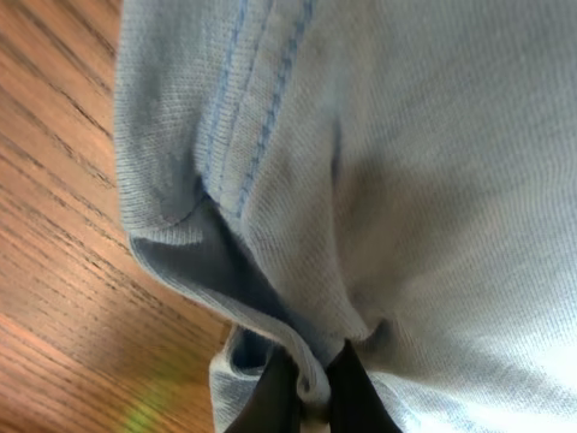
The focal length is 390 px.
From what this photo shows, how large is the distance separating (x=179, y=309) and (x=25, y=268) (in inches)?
1.48

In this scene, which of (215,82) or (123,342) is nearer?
(215,82)

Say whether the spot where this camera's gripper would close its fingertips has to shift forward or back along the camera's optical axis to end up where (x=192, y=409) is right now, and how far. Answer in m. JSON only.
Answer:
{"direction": "forward", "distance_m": 0.025}

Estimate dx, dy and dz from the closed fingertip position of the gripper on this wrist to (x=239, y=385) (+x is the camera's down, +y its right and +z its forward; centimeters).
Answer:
(1.1, -1.9, 1.1)

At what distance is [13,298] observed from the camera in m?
0.104

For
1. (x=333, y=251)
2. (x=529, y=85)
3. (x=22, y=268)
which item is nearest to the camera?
(x=529, y=85)

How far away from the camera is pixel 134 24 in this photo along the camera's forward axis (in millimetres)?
63

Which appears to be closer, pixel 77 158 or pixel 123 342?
pixel 77 158

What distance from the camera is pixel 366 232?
0.074 meters

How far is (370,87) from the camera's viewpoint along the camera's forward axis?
0.060 metres

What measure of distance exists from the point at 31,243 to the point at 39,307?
0.86 inches

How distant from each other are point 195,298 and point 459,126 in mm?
62

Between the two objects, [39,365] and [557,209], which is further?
[39,365]

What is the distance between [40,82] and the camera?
0.070 meters

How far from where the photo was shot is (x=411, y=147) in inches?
2.50

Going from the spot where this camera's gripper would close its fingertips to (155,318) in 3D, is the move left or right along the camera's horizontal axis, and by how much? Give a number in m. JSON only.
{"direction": "left", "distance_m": 0.039}

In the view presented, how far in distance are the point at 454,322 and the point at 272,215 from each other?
1.77 inches

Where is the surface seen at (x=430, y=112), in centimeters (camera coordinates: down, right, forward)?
(-1.6, 2.3, 6.0)

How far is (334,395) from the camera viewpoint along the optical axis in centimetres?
7.1

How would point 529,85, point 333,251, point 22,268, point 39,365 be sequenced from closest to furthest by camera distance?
1. point 529,85
2. point 333,251
3. point 22,268
4. point 39,365

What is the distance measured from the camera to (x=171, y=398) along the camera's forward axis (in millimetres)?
119

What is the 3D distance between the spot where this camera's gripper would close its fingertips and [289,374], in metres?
0.020

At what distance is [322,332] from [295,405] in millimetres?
17

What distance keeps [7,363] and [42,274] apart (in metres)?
0.045

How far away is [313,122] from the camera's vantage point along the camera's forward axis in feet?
0.208

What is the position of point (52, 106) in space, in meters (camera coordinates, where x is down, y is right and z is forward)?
(-0.020, -0.042, 0.073)

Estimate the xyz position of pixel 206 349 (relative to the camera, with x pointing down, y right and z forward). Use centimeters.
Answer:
(3.5, -2.1, 10.3)
